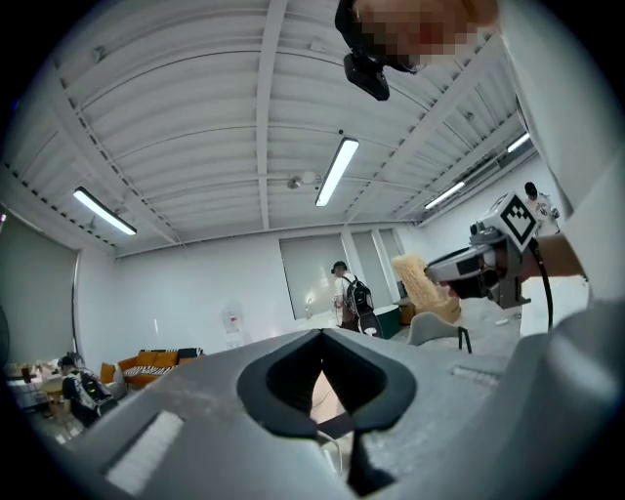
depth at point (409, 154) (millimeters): 1549
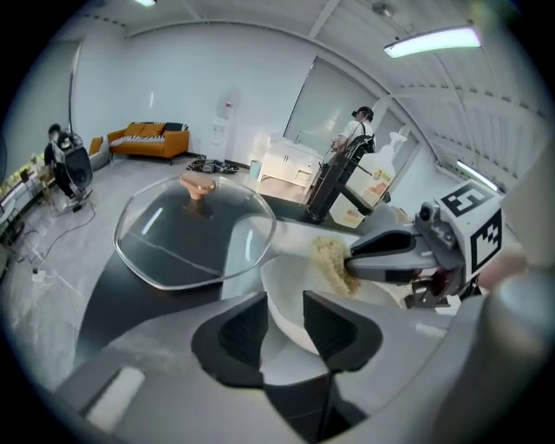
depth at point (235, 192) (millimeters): 310
